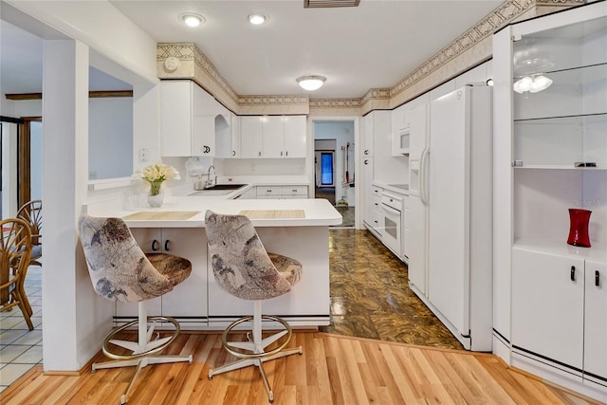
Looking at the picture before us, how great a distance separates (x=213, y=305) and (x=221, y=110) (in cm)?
295

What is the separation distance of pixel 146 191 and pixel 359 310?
2.05 m

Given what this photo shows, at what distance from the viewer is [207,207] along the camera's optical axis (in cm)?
250

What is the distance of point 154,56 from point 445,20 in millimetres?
2593

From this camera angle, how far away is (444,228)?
2.36 metres

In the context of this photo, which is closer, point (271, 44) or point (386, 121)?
point (271, 44)

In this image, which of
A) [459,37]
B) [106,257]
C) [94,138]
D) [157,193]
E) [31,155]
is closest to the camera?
[106,257]

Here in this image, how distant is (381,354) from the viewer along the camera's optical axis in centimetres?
206

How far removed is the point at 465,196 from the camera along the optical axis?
2.09 meters

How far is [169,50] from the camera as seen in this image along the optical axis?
3082mm

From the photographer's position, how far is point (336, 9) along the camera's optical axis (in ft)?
8.30

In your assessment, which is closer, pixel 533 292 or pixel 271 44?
pixel 533 292

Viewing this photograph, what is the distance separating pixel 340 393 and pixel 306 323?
64 cm

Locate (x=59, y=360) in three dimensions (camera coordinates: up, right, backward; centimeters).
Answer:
(-92, -142, -190)

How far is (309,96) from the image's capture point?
18.7 ft

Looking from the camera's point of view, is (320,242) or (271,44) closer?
(320,242)

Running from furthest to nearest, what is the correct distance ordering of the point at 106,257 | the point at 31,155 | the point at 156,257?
the point at 31,155 → the point at 156,257 → the point at 106,257

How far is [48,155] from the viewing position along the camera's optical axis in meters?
1.88

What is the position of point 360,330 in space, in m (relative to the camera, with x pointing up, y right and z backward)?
(-0.93, 0.42, -2.37)

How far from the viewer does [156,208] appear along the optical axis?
2.52m

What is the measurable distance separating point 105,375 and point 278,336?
1010 mm

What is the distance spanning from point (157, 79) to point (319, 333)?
8.74 ft

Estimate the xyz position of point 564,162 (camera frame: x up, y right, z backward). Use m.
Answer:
(0.24, 1.58, -1.98)
